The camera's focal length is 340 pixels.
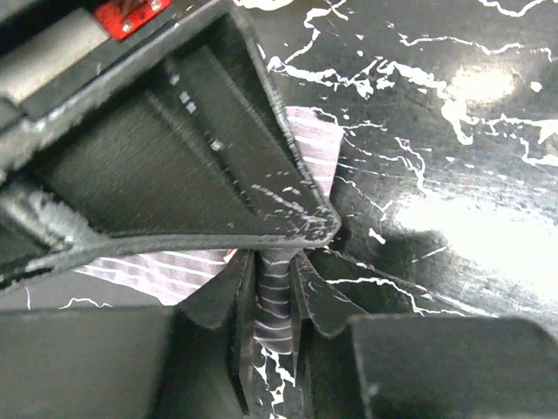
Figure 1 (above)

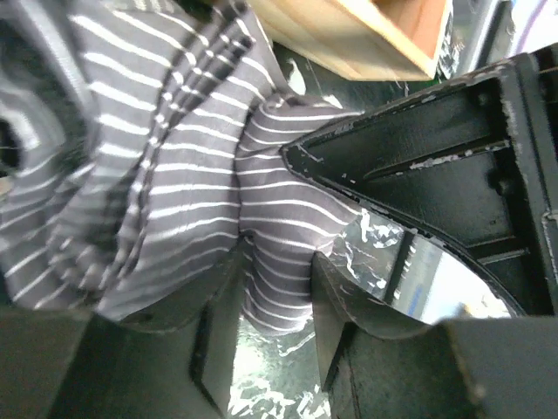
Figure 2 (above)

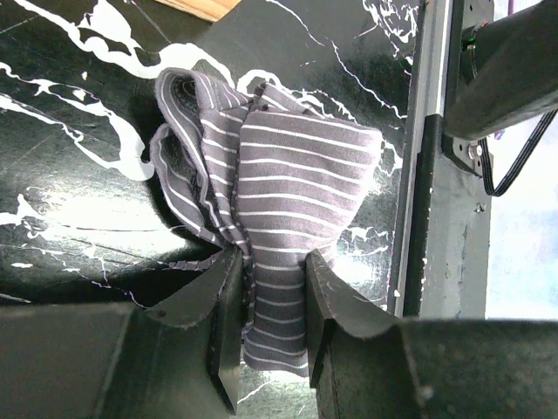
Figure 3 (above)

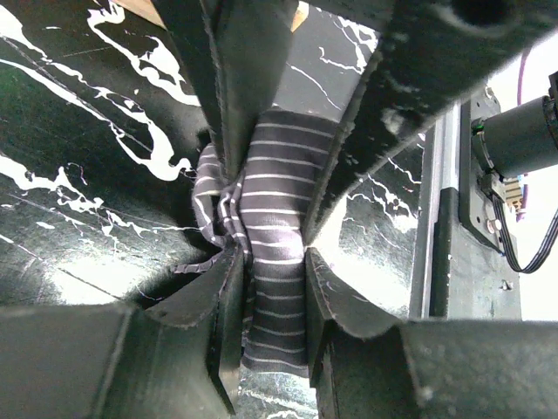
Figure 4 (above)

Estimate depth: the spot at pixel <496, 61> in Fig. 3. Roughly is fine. Somewhere near 0.09m.
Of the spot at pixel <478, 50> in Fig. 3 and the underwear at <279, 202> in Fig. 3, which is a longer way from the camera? That would be the spot at pixel <478, 50> in Fig. 3.
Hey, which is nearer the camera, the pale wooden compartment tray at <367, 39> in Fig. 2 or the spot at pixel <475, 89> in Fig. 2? The closer one is the spot at pixel <475, 89> in Fig. 2.
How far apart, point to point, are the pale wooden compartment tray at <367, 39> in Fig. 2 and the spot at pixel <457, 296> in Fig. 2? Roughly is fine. The distance is about 0.57m.
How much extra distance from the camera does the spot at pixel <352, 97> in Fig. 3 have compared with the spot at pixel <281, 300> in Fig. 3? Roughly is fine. Estimated 0.09m.
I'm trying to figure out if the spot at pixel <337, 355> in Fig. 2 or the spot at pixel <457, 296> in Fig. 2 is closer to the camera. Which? The spot at pixel <337, 355> in Fig. 2 is nearer the lens.
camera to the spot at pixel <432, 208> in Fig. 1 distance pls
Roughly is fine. It's 0.14m away.
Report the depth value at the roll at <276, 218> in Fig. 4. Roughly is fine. Roughly 0.12m from the viewpoint.
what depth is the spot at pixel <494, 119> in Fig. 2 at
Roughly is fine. Somewhere near 0.11m.
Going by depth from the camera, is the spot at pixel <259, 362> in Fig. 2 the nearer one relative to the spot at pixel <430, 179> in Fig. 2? No.
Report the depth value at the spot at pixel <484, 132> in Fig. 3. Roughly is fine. Looks like 0.09m.
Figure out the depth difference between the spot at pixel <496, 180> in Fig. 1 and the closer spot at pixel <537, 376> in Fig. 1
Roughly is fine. I'd say 0.11m.
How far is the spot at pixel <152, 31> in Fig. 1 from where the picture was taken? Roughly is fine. 0.07m.
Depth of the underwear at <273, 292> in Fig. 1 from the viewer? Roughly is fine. About 0.14m from the camera.
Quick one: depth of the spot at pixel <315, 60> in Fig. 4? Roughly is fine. The spot at pixel <315, 60> in Fig. 4 sits about 0.23m away.
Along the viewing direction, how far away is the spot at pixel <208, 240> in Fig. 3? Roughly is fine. The depth is 0.14m.
